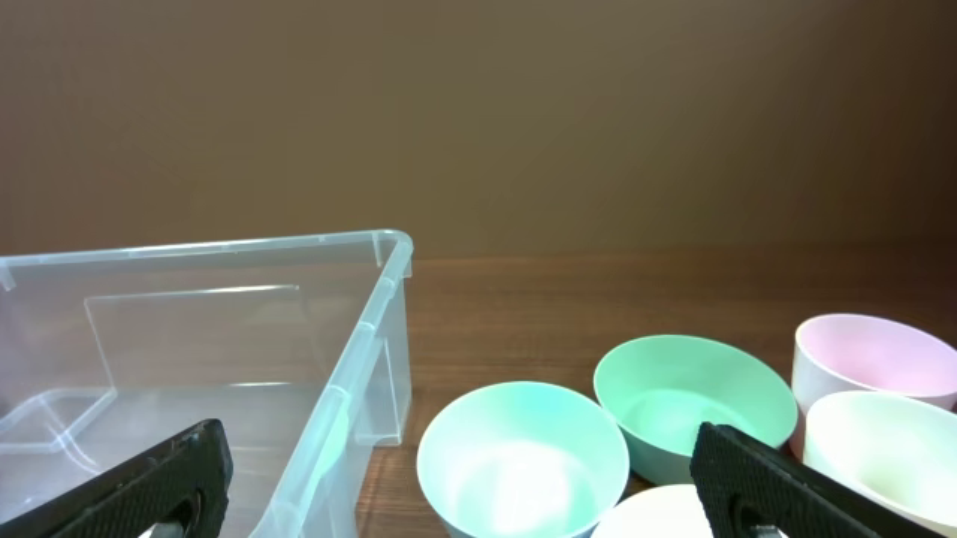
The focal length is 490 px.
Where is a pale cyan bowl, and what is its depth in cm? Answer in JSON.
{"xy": [524, 456], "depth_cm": 32.5}
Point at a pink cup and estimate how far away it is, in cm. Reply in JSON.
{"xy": [875, 351], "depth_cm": 29.9}
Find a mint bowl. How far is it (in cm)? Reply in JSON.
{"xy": [696, 396], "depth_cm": 35.8}
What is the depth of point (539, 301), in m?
0.521
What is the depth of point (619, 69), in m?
0.527
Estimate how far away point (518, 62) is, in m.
0.532
